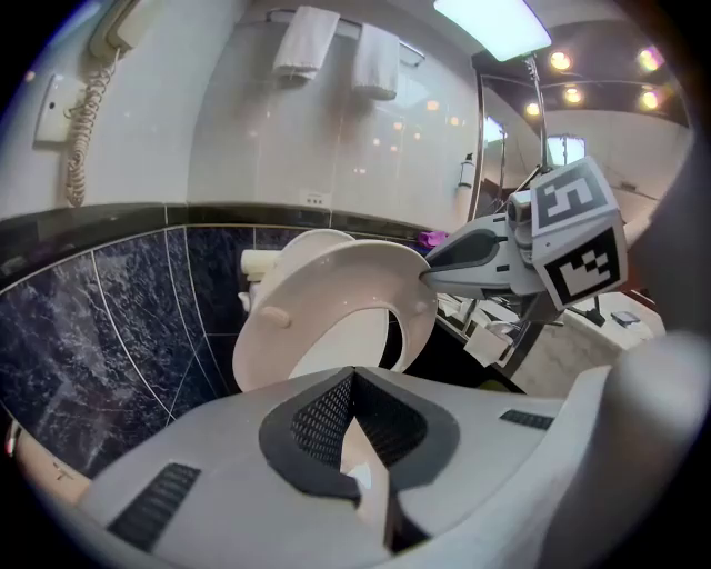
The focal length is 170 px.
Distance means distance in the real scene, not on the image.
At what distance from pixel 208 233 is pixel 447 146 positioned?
3.217ft

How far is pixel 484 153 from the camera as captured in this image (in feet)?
2.047

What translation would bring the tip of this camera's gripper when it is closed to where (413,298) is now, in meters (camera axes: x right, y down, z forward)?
(0.070, -0.032, 0.095)

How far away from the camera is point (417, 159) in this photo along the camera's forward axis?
0.546 metres

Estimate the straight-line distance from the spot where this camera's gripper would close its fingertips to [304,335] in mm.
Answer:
72

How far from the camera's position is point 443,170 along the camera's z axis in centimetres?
59.9

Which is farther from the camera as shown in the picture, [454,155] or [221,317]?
[454,155]

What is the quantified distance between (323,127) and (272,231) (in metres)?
0.370

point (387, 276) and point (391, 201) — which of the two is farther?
point (391, 201)

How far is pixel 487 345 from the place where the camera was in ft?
1.233

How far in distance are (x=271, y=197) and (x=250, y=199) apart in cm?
6.4

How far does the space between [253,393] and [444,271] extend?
0.624 ft

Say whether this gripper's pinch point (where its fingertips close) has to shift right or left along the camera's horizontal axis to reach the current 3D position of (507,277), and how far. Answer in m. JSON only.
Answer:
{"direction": "right", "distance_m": 0.120}

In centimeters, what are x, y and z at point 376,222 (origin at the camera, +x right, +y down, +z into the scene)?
(8.5, -21.6, 59.0)

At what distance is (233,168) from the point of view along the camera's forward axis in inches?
14.66

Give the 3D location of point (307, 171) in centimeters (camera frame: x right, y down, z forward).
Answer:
(-13.9, -33.8, 45.1)

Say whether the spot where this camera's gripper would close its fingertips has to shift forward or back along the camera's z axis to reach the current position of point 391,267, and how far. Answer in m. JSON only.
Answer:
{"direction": "forward", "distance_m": 0.065}

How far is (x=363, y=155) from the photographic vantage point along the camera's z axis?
0.484 metres

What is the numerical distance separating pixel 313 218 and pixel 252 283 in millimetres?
273

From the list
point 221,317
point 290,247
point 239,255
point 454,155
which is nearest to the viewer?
point 290,247

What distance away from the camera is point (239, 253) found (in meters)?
0.470

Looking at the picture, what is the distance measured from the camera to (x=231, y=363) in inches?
23.39

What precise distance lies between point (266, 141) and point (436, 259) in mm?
555

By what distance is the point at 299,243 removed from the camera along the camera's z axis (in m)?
0.348

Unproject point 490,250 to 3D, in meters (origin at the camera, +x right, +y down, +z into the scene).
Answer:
(0.141, -0.032, 0.142)

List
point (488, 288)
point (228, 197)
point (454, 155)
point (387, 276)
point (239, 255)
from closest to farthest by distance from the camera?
point (488, 288)
point (387, 276)
point (228, 197)
point (239, 255)
point (454, 155)

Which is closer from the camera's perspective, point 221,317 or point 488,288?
point 488,288
